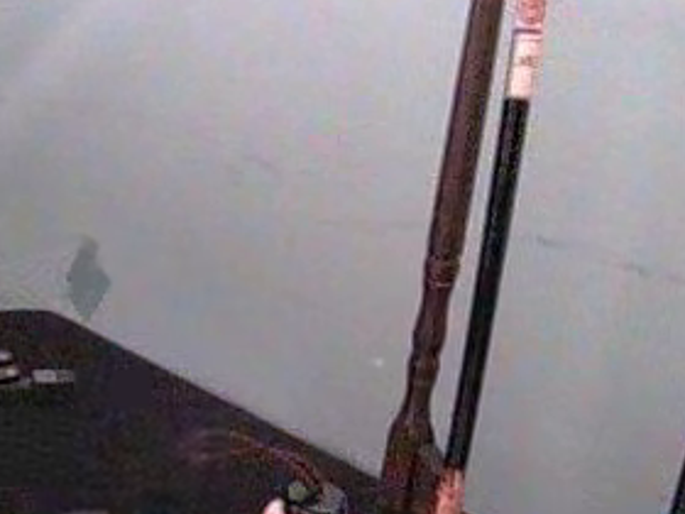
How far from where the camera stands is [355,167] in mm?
600

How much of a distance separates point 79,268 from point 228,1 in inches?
11.69

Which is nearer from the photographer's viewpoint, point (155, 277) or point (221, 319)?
point (221, 319)

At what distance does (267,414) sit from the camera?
692mm

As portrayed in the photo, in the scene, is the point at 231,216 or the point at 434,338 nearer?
the point at 434,338

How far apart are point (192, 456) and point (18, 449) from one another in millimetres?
117

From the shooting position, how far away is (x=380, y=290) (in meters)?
0.603

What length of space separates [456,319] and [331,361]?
10.7 cm

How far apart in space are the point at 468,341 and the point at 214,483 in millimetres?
295

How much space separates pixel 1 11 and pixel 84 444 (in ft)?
1.397

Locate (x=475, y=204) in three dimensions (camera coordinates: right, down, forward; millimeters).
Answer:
(71, -27, 544)

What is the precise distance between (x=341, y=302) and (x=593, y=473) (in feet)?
0.626

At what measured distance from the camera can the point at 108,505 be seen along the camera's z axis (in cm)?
55.5

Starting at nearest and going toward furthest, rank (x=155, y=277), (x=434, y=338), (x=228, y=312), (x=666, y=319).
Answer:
(x=434, y=338) → (x=666, y=319) → (x=228, y=312) → (x=155, y=277)

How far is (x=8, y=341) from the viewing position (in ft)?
2.610

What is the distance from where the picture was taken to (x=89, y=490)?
0.569 m

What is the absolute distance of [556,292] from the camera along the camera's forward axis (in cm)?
52.0

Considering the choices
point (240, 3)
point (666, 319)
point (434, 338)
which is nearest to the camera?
point (434, 338)

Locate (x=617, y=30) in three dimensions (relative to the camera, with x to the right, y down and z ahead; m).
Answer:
(0.125, -0.103, 0.479)

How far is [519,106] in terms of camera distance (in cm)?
32.4

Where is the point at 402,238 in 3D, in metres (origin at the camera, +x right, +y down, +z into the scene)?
(0.034, -0.010, 0.584)

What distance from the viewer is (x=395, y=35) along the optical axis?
22.23 inches

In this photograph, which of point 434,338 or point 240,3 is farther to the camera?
point 240,3
